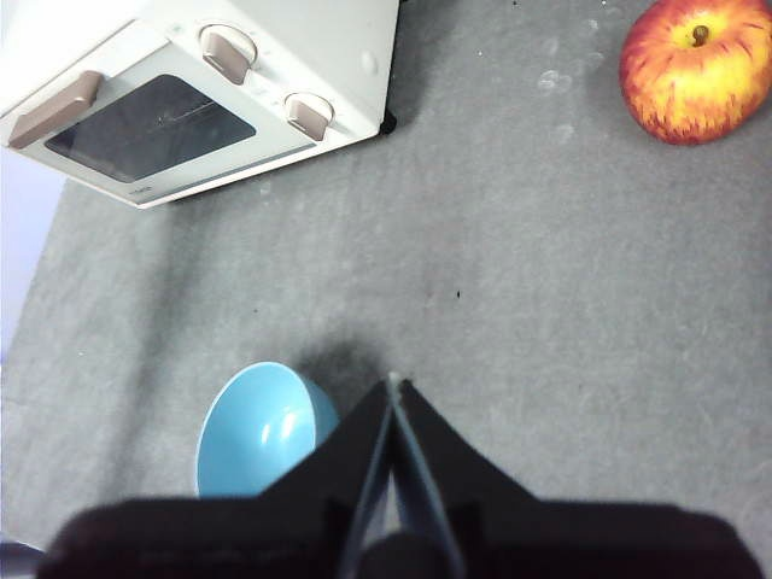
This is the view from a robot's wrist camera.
### If a tool sits on the left side of the apple in the camera's view and pushes it sideways, will the apple move away from the gripper?
A) no
B) yes
B

### To set a sponge in the opposite half of the image from the apple, should the robot put it in the left or right half?
A) left
B) right
A

